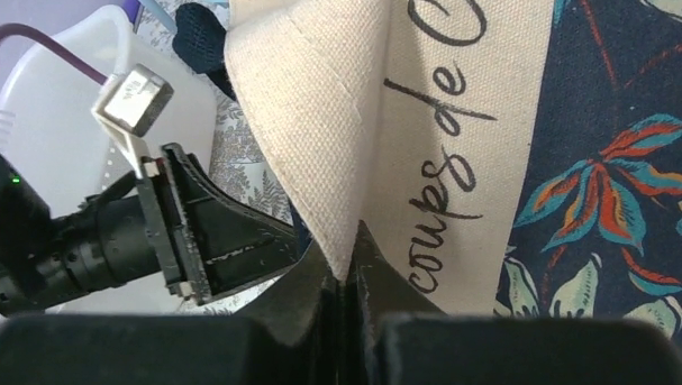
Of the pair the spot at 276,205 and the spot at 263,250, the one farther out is the spot at 276,205.
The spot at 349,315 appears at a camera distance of 7.9 centimeters.
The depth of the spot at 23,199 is 26.6 centimeters.
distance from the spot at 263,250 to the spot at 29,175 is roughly 46.1 centimeters
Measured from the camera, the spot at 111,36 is 54.0 centimeters away.
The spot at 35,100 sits 61.6 centimeters from the camera.
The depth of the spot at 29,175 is 61.4 centimeters.
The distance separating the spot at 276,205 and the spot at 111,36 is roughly 27.5 centimeters.
